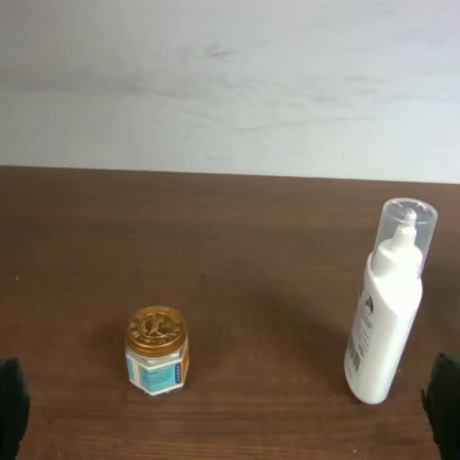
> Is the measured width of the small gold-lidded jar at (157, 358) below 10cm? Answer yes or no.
Yes.
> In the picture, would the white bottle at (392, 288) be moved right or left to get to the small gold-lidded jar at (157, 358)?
Left.
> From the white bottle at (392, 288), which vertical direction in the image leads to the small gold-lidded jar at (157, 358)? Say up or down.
Down.
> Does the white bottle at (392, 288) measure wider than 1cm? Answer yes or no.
Yes.
